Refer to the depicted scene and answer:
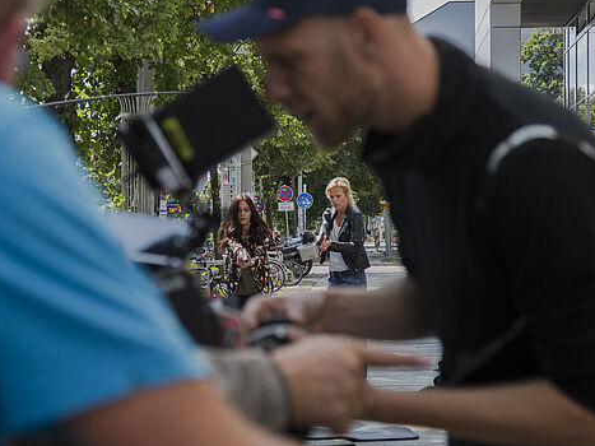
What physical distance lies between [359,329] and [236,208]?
11159 mm

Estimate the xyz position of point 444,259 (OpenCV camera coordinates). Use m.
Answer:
(0.23, 0.06, 1.79)

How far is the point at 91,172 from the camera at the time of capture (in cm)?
2006

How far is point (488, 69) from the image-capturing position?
6.39 ft

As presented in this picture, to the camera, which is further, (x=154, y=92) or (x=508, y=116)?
(x=154, y=92)

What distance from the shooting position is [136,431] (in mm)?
887

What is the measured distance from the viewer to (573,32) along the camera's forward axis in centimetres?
3337

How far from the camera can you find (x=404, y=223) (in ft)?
6.61

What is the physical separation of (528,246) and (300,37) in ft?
1.45

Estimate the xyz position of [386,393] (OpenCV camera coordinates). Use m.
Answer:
(0.13, 0.25, 1.70)

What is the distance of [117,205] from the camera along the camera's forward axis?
2030 centimetres

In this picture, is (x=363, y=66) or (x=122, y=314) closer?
(x=122, y=314)

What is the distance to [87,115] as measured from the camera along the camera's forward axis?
25.8 m

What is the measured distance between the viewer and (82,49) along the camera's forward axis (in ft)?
48.6

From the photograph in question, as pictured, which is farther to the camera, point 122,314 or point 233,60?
point 233,60

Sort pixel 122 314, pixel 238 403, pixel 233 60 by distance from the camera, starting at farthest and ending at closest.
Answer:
1. pixel 233 60
2. pixel 238 403
3. pixel 122 314

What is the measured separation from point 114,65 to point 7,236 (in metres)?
22.4

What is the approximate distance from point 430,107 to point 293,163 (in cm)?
4662

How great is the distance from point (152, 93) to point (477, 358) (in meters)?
19.8

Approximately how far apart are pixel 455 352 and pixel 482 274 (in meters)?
0.17

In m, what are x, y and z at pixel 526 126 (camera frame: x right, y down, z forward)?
(0.34, -0.14, 1.69)

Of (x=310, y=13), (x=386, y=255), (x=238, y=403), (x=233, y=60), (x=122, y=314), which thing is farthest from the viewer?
(x=386, y=255)

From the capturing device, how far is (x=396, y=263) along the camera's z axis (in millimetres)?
51653
